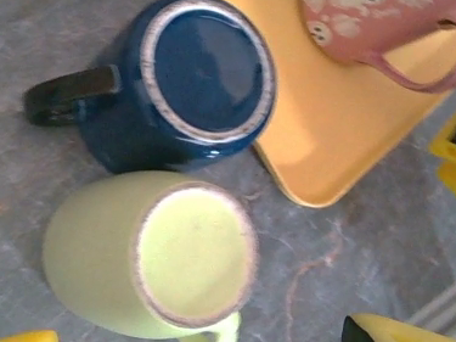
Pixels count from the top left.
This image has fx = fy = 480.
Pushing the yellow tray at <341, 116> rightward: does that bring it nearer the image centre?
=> no
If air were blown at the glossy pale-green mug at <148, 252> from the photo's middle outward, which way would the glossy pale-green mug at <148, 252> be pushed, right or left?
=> left
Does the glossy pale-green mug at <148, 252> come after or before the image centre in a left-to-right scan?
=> before
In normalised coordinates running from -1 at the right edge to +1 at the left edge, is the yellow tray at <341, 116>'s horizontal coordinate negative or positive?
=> negative
